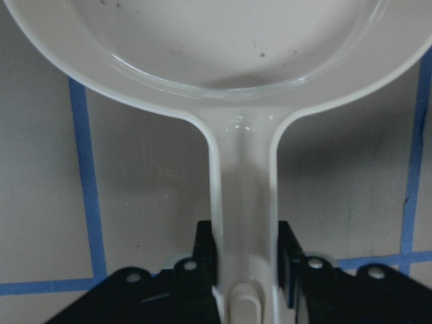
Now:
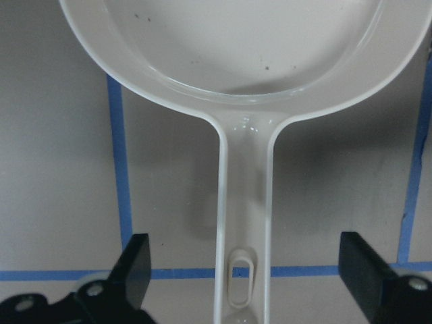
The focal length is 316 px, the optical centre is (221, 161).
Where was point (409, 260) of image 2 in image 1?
[413, 249]
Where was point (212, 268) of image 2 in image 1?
hidden
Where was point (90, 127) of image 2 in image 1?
[47, 113]
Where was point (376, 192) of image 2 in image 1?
[376, 176]
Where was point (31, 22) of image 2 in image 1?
out of view
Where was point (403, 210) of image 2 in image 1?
[405, 195]
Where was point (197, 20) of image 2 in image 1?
out of view
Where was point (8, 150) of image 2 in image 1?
out of view
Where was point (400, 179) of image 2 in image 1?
[400, 160]
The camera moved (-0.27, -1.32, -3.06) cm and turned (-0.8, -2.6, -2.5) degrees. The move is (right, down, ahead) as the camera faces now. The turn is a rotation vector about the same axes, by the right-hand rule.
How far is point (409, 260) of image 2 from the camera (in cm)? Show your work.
Same point in image 1: (413, 249)
Lens distortion: small
Corrected for the turn = (413, 249) rotated by (0.8, 2.6, 2.5) degrees = (428, 256)
Shift in x = 428 - 409 = 19 px
Pixels from centre = 428 - 221 = 207 px
Depth = (focal length × move right - pixels from centre × move ahead) / shift = (316 × (-0.27) - 207 × (-3.06)) / 19 = (-85.32 - (-633.42)) / 19 = 548.1 / 19 = 28.8 cm
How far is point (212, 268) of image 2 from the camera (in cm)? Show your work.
Same point in image 1: hidden, so can't triangulate
Depth by eye ≈ 27.5 cm
